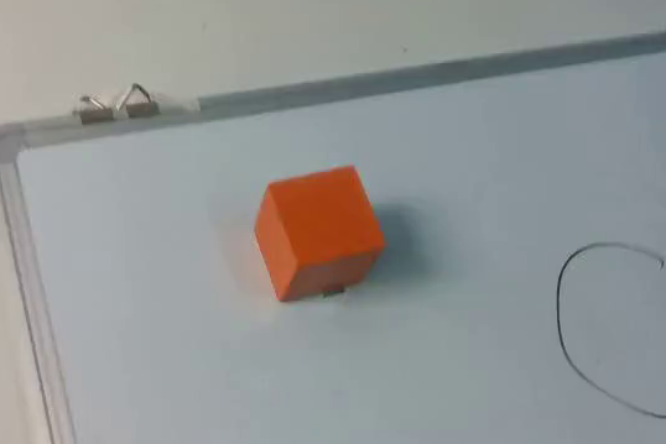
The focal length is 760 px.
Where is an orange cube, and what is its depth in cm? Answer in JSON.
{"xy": [320, 231], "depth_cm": 38.8}
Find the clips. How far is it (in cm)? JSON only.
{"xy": [119, 105], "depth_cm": 46.5}
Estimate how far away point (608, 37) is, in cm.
57.3
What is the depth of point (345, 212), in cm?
39.5
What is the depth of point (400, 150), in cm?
48.6
